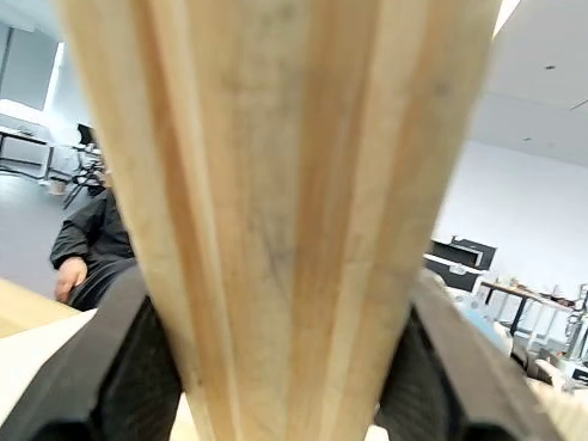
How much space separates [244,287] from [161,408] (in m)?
0.034

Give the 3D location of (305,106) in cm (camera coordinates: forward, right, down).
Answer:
(4.2, 0.1, -1.3)

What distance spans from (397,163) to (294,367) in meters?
0.042

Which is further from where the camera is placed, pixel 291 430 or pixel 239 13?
pixel 291 430

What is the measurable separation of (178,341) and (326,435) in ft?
0.127

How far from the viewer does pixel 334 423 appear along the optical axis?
0.076 metres

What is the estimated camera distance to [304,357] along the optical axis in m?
0.066

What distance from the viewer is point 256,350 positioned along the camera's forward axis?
0.065 meters

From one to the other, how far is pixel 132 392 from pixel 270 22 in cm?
5.8

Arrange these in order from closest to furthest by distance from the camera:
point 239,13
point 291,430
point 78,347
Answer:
point 239,13
point 78,347
point 291,430

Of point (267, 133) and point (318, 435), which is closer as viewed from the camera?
point (267, 133)

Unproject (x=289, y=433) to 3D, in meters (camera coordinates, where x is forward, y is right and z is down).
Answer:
(0.078, -0.001, 0.046)

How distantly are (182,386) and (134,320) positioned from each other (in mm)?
26

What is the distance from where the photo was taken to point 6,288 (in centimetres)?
58.9

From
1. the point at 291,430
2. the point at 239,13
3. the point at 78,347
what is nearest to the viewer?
the point at 239,13

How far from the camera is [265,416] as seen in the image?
0.075 m

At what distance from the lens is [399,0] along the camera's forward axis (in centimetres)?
3.7

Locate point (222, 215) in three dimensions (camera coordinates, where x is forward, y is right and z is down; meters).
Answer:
(0.051, -0.010, -0.001)

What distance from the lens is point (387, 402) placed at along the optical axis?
0.246 feet

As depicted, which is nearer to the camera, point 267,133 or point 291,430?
point 267,133

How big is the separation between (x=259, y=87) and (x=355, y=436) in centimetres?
7.7

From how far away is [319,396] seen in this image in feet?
0.234

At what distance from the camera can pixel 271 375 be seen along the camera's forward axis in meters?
0.068
